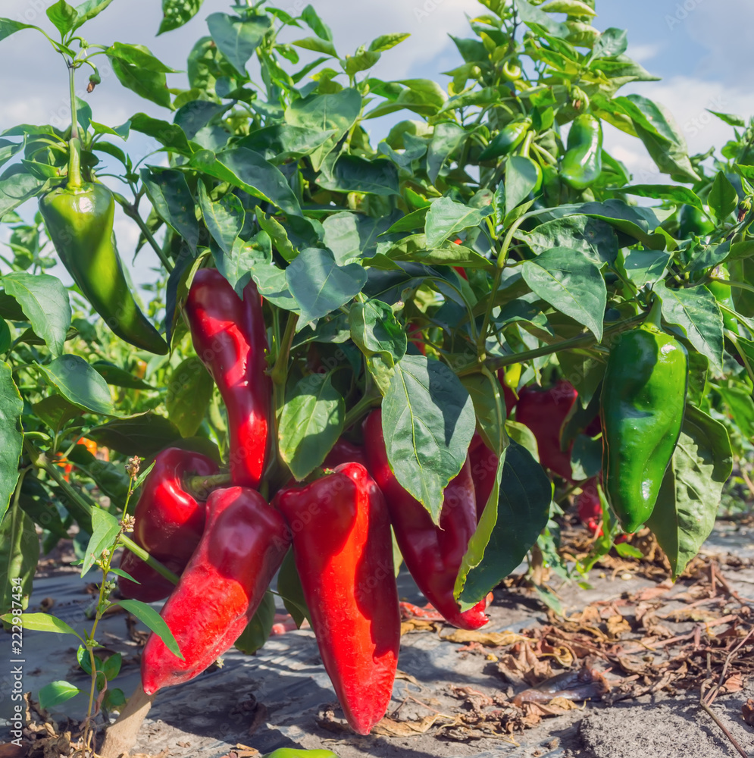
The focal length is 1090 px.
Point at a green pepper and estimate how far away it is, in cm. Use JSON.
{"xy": [641, 416], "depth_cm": 58.1}
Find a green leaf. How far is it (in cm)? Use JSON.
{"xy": [692, 489], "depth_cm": 64.7}
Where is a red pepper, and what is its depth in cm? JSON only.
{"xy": [349, 586], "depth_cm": 61.4}
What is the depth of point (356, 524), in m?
0.615
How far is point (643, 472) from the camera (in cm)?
58.8
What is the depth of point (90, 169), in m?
0.630
